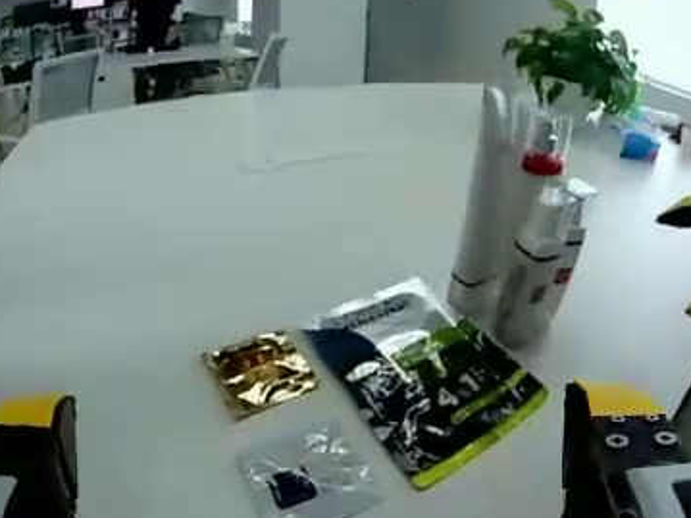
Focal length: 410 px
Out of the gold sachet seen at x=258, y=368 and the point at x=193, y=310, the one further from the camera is the point at x=193, y=310.
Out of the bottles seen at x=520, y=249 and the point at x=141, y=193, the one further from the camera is the point at x=141, y=193.
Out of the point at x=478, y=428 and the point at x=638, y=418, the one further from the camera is the point at x=478, y=428.
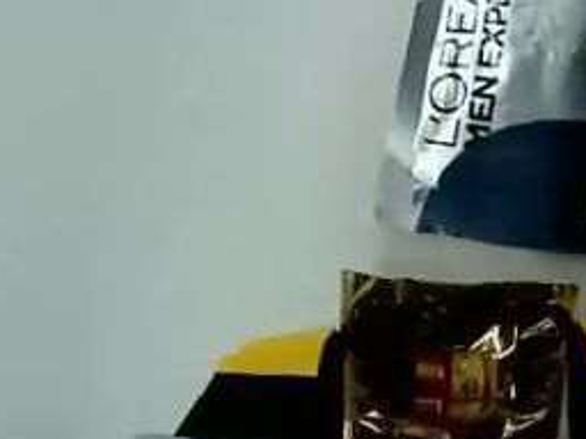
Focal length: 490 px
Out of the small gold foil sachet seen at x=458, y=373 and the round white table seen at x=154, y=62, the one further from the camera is the round white table.
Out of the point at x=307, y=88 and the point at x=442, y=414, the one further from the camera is the point at x=307, y=88.
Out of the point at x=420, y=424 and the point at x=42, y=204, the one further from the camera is the point at x=42, y=204.
